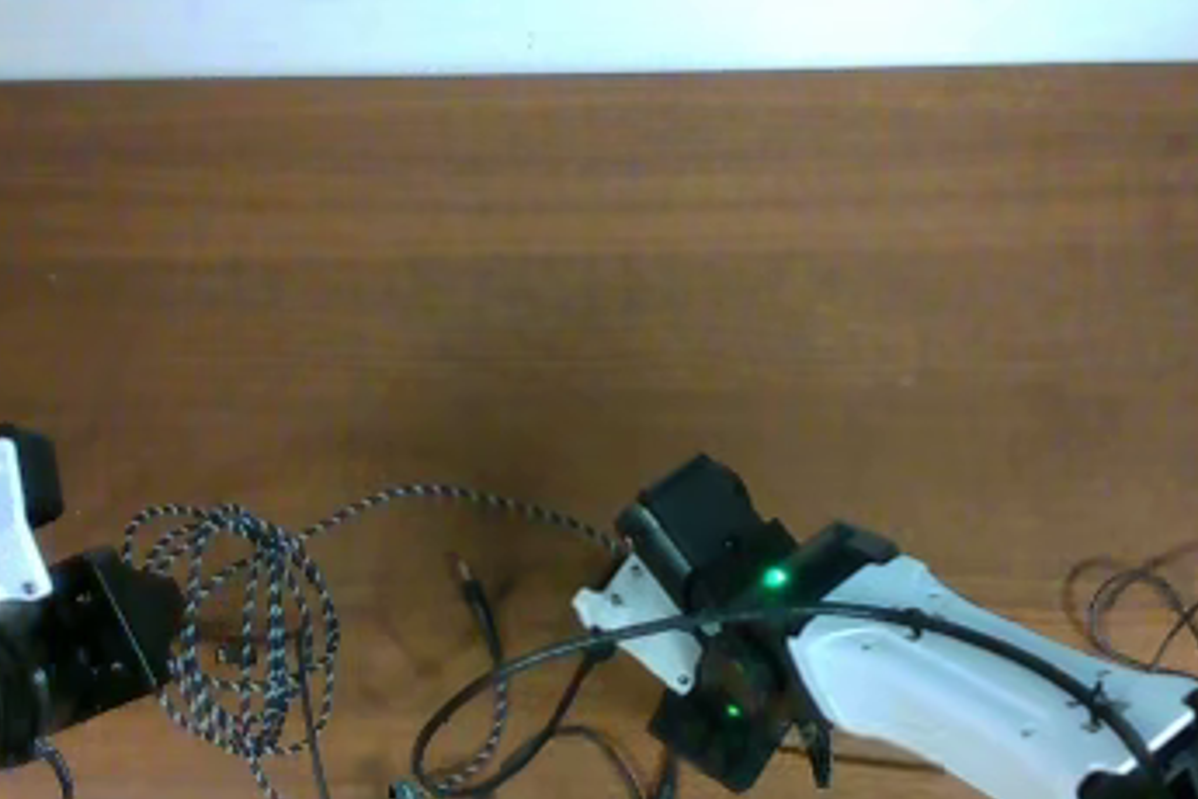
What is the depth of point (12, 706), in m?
0.624
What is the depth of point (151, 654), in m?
0.668
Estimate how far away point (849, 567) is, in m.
0.654
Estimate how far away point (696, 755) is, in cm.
82.4
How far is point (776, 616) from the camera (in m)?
0.649
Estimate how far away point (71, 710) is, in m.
0.665
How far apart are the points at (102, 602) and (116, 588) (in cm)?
0.8
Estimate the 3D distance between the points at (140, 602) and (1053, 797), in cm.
44.6
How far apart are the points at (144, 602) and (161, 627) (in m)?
0.030
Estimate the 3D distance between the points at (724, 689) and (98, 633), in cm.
30.0
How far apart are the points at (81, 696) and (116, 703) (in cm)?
1.5
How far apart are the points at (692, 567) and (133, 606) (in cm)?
26.7
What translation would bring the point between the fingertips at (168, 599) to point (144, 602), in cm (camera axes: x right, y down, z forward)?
-0.9, 0.1, -1.0
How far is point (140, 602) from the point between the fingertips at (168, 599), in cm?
1.6
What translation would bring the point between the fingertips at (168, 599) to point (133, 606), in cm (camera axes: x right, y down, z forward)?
-1.2, 0.3, -1.5
